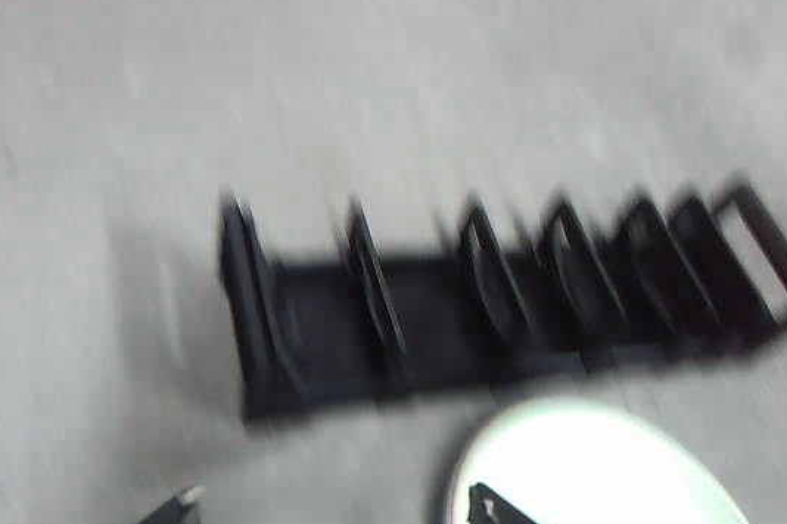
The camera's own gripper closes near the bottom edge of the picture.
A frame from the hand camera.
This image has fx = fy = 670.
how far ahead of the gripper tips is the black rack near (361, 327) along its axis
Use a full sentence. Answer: To be level with the black rack near (361, 327), the gripper must still advance 0.339 m.
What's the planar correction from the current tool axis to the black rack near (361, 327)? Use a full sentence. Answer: To center the black rack near (361, 327) on the tool axis, the gripper moves 0.018 m to the right and 0.081 m down.
